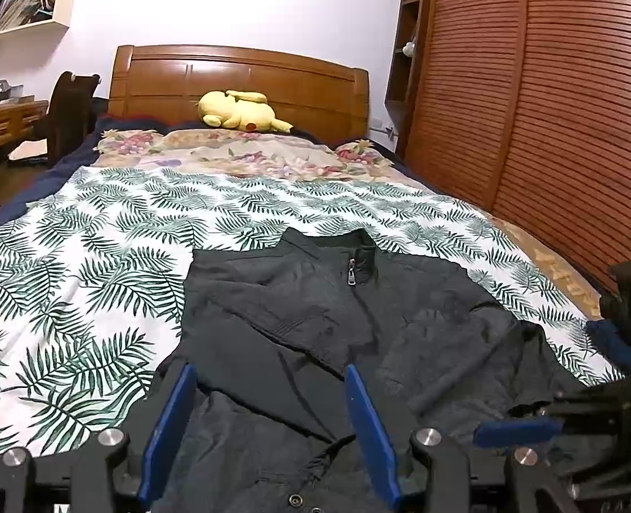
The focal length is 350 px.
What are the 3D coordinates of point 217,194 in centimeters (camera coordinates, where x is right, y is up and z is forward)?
(-24.2, 15.8, 83.9)

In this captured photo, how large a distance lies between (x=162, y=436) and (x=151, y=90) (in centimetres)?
188.9

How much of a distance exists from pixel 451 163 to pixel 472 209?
1.844ft

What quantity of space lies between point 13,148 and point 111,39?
2.629 ft

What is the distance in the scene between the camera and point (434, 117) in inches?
59.37

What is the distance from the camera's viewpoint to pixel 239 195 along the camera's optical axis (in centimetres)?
86.1

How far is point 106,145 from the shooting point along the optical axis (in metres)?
1.201

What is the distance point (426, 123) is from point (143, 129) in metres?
1.356

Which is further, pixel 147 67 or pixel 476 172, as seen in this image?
pixel 147 67

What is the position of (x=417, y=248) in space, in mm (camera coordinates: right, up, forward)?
(225, 20, 740)

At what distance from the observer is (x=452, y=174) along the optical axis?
139.8cm

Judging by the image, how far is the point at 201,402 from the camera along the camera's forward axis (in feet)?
0.866

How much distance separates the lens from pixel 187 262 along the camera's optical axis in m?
0.509

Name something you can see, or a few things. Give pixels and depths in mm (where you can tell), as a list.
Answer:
- slatted wardrobe (557, 92)
- leaf-print bedspread (39, 312): 321 mm
- large black jacket (332, 334): 379 mm
- yellow plush toy (242, 112): 1541 mm
- chair (70, 115): 999 mm

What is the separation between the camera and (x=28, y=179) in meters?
0.923

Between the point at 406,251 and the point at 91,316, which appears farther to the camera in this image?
the point at 406,251

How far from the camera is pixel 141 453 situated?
63 millimetres

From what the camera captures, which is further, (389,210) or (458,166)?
(458,166)
